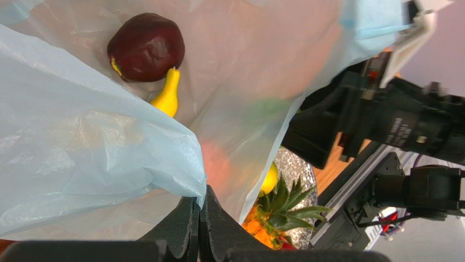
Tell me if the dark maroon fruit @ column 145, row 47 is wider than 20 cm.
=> no
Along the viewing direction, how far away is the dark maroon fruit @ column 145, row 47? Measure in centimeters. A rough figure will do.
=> 30 cm
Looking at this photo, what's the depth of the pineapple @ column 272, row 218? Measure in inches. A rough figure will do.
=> 13 in
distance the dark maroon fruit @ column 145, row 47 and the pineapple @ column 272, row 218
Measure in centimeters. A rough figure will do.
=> 24 cm
